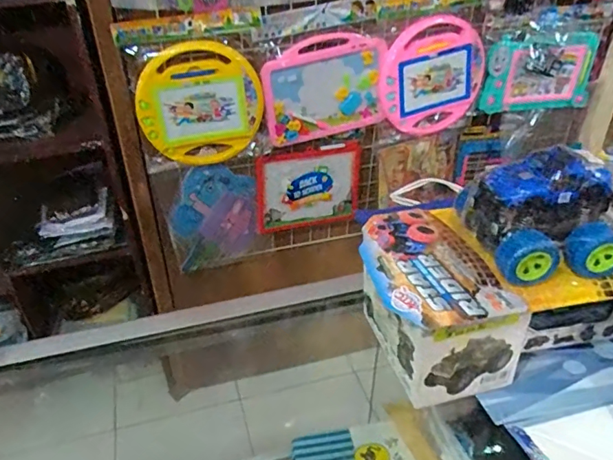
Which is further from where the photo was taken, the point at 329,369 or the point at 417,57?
the point at 329,369

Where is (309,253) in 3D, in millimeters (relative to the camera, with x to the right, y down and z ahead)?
(9, 70, 1519)

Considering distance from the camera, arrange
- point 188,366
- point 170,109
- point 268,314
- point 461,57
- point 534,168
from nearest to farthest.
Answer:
point 534,168, point 268,314, point 170,109, point 461,57, point 188,366

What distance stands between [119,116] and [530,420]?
1087mm

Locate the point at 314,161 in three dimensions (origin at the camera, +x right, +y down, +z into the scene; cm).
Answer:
(1.8, -17.9, 131.5)

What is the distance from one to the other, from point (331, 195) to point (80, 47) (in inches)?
28.50

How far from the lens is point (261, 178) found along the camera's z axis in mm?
1296

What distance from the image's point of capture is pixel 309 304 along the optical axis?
19.73 inches

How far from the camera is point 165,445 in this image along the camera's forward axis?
159.7 centimetres

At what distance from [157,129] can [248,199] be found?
0.311m

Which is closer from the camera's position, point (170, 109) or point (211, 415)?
point (170, 109)

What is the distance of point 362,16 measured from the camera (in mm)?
1140

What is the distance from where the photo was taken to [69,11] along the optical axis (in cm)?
100.5

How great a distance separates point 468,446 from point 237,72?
2.935ft

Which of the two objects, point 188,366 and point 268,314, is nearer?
point 268,314

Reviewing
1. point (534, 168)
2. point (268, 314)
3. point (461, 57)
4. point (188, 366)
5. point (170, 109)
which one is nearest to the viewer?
point (534, 168)

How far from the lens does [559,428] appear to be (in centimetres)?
38.5

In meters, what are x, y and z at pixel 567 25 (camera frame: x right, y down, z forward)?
(0.637, -0.502, 1.279)

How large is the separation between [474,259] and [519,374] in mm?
110

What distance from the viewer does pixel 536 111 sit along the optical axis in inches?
55.42

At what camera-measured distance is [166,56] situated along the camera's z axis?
3.556ft

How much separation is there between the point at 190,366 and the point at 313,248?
1.890ft

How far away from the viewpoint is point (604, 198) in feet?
1.200
